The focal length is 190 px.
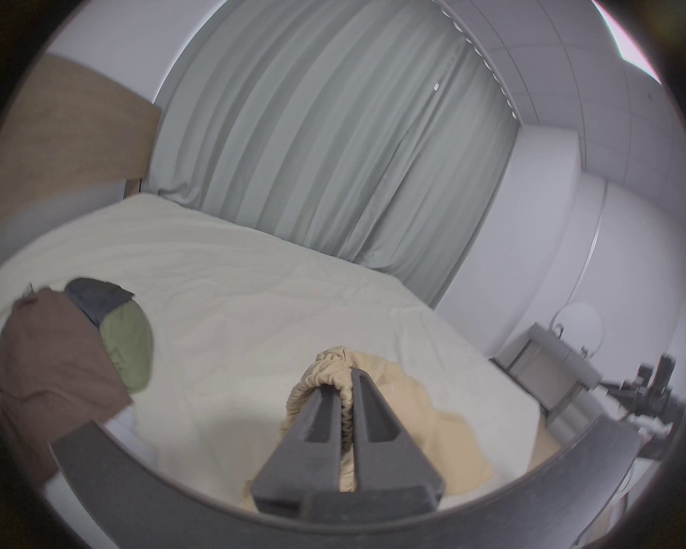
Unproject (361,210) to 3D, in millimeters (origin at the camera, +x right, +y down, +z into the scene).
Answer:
(128, -459, 1274)

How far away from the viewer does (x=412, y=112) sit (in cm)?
102.2

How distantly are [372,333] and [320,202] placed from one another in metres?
0.881

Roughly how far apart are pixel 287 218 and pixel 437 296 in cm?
179.6

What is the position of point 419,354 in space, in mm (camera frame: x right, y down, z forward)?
(266, 279, 589)

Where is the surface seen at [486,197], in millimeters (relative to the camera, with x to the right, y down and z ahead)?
(1558, -835, 1603)

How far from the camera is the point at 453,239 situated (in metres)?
1.692

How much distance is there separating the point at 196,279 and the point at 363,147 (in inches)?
46.89

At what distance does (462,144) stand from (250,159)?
5.515 feet

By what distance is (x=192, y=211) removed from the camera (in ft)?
2.637

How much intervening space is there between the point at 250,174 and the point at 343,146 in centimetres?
58.1

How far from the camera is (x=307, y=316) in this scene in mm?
525

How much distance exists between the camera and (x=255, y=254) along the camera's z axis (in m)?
0.737

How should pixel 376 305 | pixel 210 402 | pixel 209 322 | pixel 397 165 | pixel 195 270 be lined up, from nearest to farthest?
pixel 210 402 → pixel 209 322 → pixel 195 270 → pixel 376 305 → pixel 397 165

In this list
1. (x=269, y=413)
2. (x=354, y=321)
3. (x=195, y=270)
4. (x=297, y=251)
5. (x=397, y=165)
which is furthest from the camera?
(x=397, y=165)

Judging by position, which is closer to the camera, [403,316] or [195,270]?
[195,270]

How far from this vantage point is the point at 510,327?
154.8 cm

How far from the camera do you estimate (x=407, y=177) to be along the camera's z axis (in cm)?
126.1

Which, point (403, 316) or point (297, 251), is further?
point (297, 251)

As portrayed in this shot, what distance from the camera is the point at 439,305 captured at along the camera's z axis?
199.8 cm

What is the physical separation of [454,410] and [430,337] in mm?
406

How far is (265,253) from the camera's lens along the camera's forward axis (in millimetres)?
793
